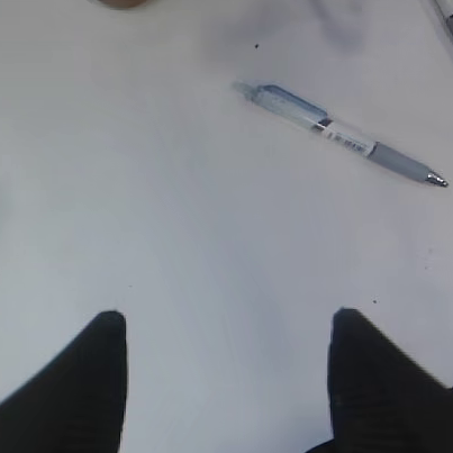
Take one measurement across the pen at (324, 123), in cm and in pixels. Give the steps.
Physical span ≈ 14.6 cm
Edge pixels: (243, 83), (447, 185)
Apparent span = √((447 − 243)² + (185 − 83)²) = 228 px
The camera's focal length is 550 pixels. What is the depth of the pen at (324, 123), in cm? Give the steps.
Distance from the camera = focal length × physical span ÷ apparent span = 550 × 14.6 ÷ 228 = 35.2 cm
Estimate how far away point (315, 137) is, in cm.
35.7
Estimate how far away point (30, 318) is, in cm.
33.6
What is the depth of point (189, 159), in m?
0.349
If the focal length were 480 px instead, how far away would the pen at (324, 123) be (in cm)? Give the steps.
Distance from the camera = focal length × physical span ÷ apparent span = 480 × 14.6 ÷ 228 = 30.7 cm
